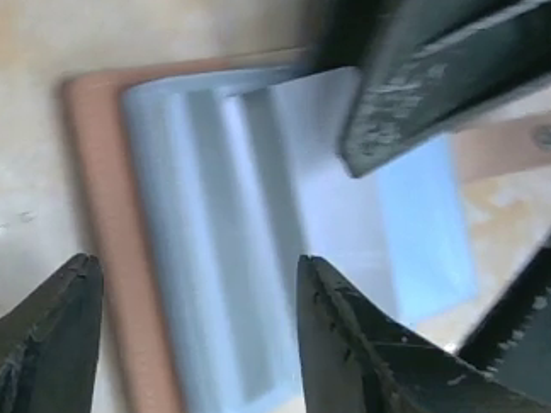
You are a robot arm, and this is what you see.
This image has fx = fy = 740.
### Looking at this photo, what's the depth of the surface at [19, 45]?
17 cm.

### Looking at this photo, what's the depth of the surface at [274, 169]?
21 cm.

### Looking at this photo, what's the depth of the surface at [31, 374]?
9 cm.

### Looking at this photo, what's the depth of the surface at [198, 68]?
20 cm.

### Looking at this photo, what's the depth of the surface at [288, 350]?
21 cm.

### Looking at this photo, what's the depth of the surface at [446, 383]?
9 cm.

